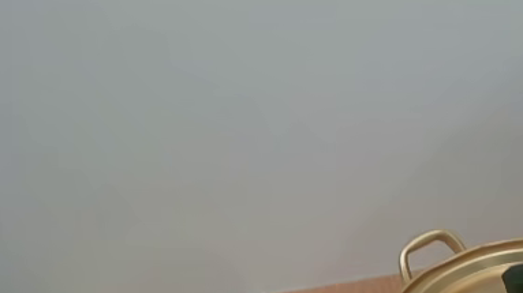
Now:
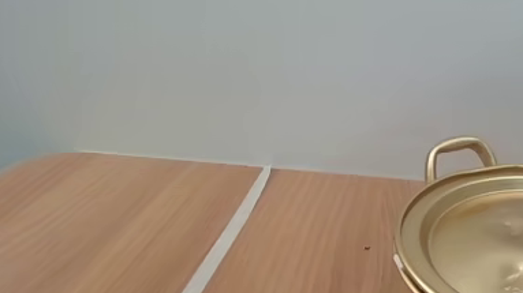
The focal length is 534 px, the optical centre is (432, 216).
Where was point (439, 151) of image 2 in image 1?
[408, 252]
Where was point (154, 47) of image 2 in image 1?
[133, 215]
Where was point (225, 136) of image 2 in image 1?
[215, 278]
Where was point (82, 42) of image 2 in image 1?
[67, 228]
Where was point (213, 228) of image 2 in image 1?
out of view
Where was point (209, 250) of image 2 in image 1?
out of view
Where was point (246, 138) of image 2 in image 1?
[234, 274]
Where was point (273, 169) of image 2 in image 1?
out of view
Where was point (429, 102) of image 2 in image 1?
[394, 201]
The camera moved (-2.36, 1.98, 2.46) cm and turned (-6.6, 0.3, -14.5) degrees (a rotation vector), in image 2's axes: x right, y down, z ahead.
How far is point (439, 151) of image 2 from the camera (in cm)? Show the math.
In image 1: (408, 252)
Lens distortion: small
With the camera's turn undone = (408, 252) rotated by (6.6, -0.3, 14.5) degrees = (405, 184)
Shift in x = 405 - 439 = -34 px
Pixels from centre = 405 - 432 = -27 px
Depth = (focal length × move right - pixels from centre × move ahead) / shift = (534 × (-2.36) - (-27) × 2.46) / (-34) = (-1260.24 - (-66.42)) / (-34) = -1193.82 / (-34) = 35.1 cm
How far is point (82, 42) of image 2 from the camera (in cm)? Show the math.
In image 1: (67, 228)
Lens distortion: too large to triangulate
Depth by eye ≈ 43.8 cm
